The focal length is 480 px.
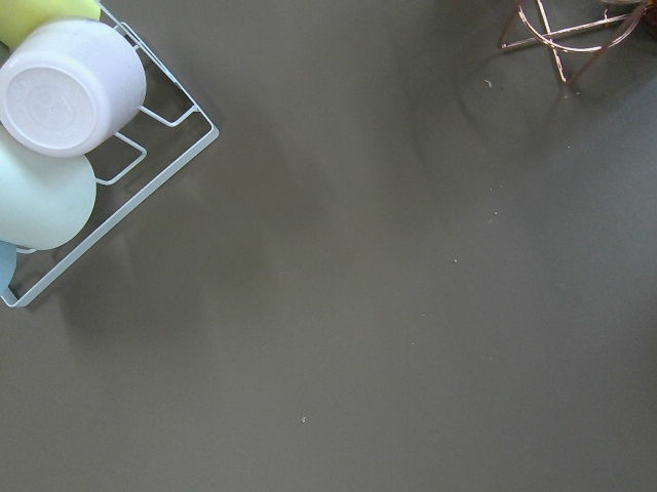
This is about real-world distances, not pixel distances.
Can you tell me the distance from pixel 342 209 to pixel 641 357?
0.827 ft

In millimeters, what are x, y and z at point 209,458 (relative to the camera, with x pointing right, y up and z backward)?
(-95, -167, -380)

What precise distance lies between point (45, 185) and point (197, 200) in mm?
132

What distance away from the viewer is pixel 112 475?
0.386 meters

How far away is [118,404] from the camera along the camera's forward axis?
0.391 m

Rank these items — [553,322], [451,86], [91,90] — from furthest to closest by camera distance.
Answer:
[451,86], [553,322], [91,90]

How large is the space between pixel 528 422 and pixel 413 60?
11.79 inches

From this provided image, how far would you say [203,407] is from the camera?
38.4 cm

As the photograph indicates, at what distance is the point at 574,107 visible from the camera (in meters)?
0.378

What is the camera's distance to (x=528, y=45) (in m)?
0.386

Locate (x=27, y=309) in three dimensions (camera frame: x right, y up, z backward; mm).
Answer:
(-257, -51, -405)

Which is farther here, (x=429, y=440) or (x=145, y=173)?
(x=145, y=173)

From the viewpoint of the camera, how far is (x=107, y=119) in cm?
26.1

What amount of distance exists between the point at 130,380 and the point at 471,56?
0.385 metres

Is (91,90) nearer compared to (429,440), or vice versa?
(91,90)

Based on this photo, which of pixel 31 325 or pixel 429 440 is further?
pixel 31 325

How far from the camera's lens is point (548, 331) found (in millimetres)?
364

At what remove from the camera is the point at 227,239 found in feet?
1.294

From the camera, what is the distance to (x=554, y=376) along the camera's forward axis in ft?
1.185

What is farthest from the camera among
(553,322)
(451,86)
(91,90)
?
(451,86)

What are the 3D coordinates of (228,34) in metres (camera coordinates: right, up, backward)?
(-0.086, 0.184, -0.410)

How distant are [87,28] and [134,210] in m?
0.158

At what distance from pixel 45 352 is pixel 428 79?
0.391 m
